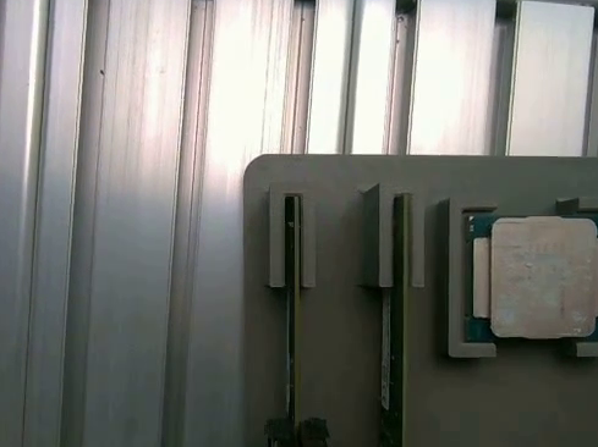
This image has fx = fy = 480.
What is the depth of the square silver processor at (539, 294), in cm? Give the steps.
Physical size ≈ 4.3 cm
Edge pixels: (539, 216), (539, 337)
Size in the image = 337 − 216 = 121 px
Depth = focal length × physical size ÷ size in the image = 480 × 4.3 ÷ 121 = 17.1 cm
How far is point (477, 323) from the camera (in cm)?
17.2
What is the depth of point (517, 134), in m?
0.190
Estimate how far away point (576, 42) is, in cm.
19.1
